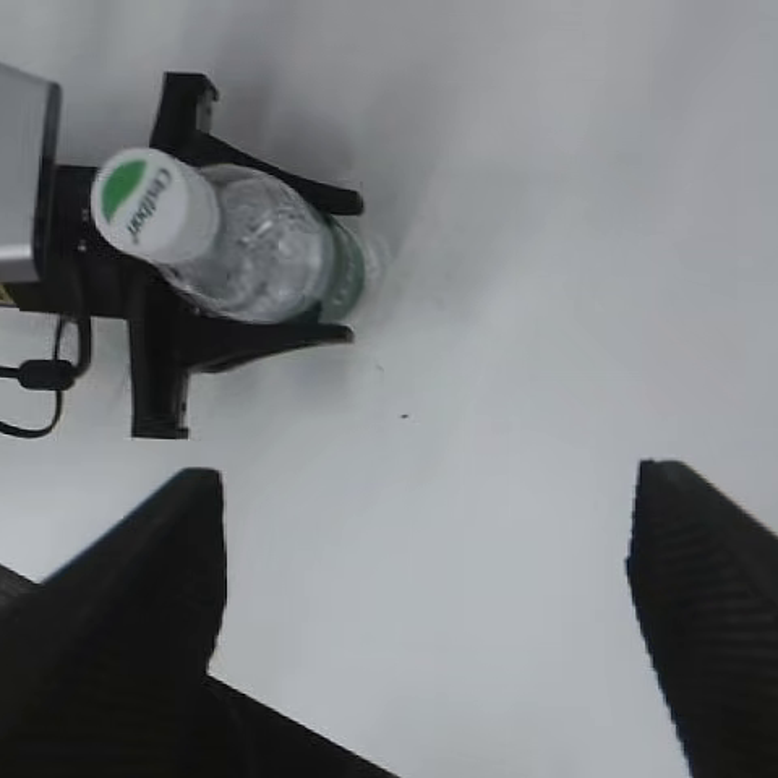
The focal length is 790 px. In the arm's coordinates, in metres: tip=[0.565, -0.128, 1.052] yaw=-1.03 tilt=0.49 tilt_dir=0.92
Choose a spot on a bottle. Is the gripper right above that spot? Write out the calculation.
Bottle: at (265, 250)
Spot straight below the gripper: (527, 424)
Gap right in the image ≈ -0.091 m
Gap up in the image ≈ 0.071 m
Image right, in the arm's axes = (cos(yaw), sin(yaw)) = (cos(-1.03), sin(-1.03)) = (0.515, -0.857)
Image up, in the arm's axes = (-sin(yaw), cos(yaw)) = (0.857, 0.515)
Move = gap right × image right + gap up × image up = -0.091 × (0.515, -0.857) + 0.071 × (0.857, 0.515) = (0.014, 0.115) m
New position = tip + move = (0.565, -0.128) + (0.014, 0.115) = (0.579, -0.013) m
Distance to move = √(0.014² + 0.115²) = 0.116 m
Lined up (within 0.02 m)? 0.116 ≥ 0.02, so no
